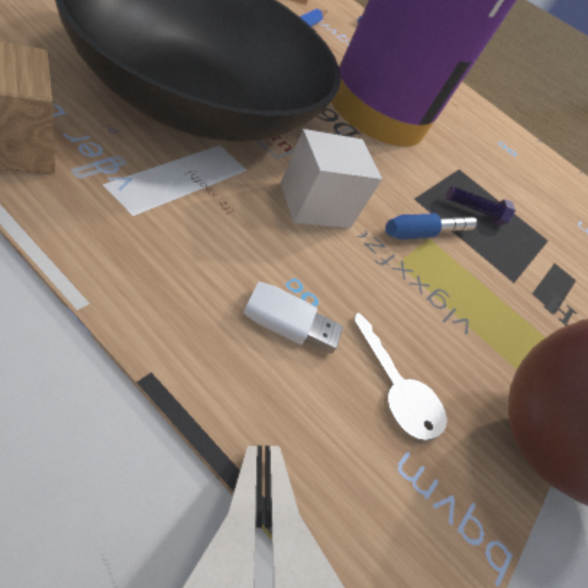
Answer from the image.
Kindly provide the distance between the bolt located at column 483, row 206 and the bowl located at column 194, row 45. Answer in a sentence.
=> The bolt located at column 483, row 206 and the bowl located at column 194, row 45 are 0.184m apart.
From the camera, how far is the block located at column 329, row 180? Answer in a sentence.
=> In this image, the depth of the block located at column 329, row 180 is roughly 0.201m.
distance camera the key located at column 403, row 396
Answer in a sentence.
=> The z-distance from the camera to the key located at column 403, row 396 is 0.173m.
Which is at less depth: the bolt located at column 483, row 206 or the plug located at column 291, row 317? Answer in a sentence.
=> Out of the bolt located at column 483, row 206 and the plug located at column 291, row 317, closest to the camera is the plug.
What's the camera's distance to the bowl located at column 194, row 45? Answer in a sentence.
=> The bowl located at column 194, row 45 is at a depth of 0.270m.
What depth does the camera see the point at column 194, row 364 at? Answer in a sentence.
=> In this image, the depth of the point at column 194, row 364 is roughly 0.152m.
